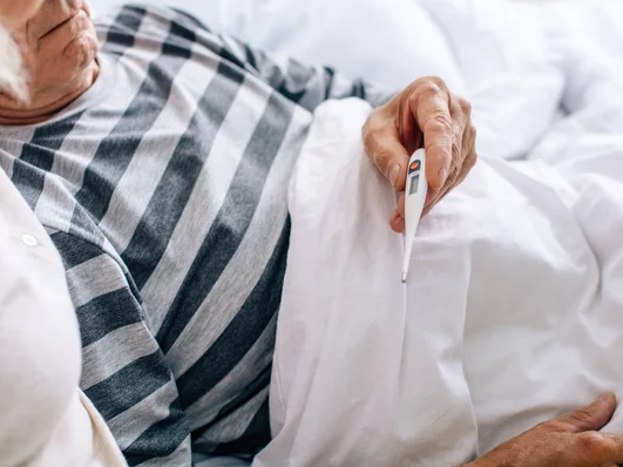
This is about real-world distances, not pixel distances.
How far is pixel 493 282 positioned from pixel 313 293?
216 millimetres

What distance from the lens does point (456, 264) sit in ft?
2.58

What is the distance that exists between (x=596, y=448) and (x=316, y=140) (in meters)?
0.52

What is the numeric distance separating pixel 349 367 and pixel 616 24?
0.96 meters

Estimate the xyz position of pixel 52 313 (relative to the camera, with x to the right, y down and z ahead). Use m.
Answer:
(-0.23, 0.07, 0.58)

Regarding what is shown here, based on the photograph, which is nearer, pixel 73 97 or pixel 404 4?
pixel 73 97

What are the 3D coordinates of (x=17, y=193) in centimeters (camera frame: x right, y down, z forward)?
(-28, -4, 64)

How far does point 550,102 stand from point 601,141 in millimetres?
191

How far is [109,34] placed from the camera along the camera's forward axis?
39.5 inches

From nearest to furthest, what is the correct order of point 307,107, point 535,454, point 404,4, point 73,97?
point 535,454, point 73,97, point 307,107, point 404,4

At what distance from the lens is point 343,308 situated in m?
0.77

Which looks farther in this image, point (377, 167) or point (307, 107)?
point (307, 107)

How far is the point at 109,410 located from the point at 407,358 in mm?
330

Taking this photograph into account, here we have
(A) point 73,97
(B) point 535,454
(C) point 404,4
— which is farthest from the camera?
(C) point 404,4

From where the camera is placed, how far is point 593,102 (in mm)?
1160

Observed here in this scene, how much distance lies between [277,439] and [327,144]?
393 millimetres

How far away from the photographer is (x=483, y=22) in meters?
1.33

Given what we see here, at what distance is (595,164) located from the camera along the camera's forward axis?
96cm

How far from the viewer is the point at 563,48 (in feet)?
4.04

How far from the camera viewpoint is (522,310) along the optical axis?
83cm

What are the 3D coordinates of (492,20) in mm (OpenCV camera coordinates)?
(354, -417, 1332)

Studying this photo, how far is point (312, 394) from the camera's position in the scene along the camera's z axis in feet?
2.52

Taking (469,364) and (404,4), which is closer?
(469,364)
